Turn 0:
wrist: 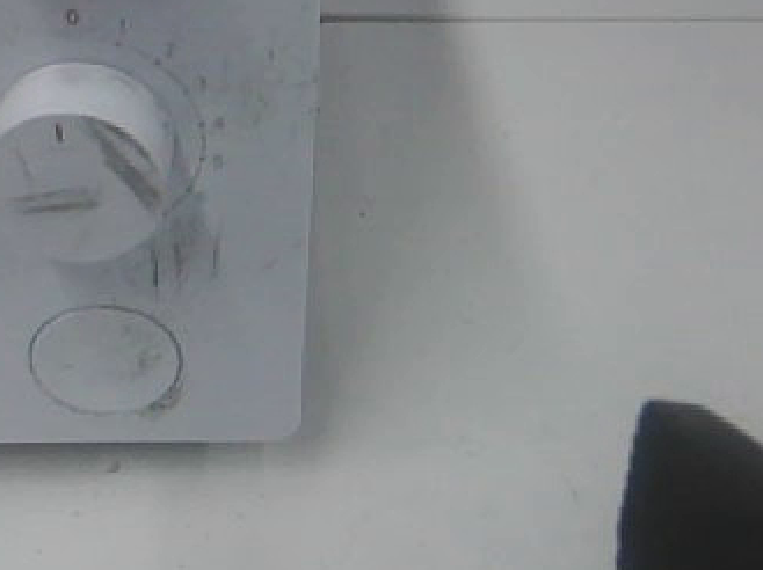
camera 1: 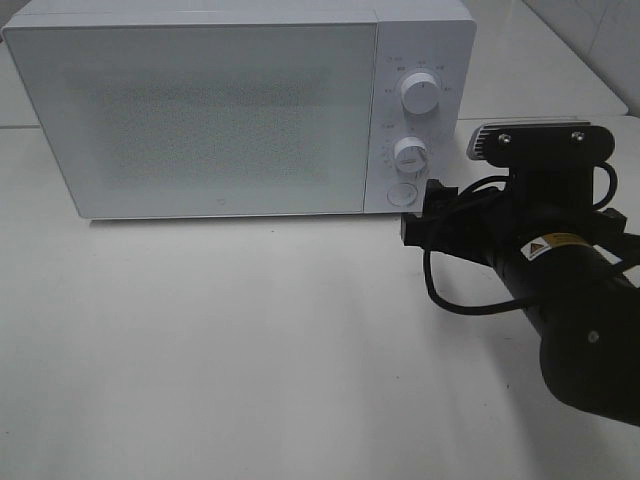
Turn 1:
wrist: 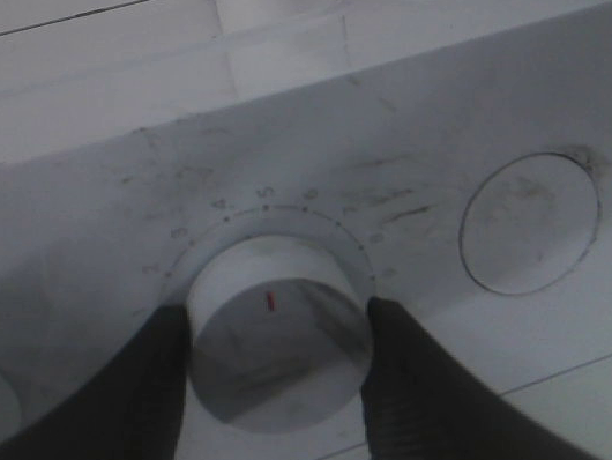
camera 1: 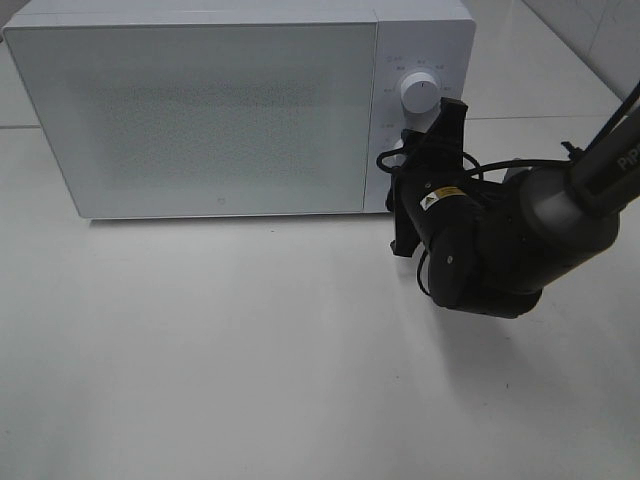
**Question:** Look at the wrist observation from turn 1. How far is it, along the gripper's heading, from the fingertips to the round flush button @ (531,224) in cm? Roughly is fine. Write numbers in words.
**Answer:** Two centimetres

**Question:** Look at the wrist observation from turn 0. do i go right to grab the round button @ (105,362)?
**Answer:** No

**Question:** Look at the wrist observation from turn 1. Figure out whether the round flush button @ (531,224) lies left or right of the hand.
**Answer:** Right

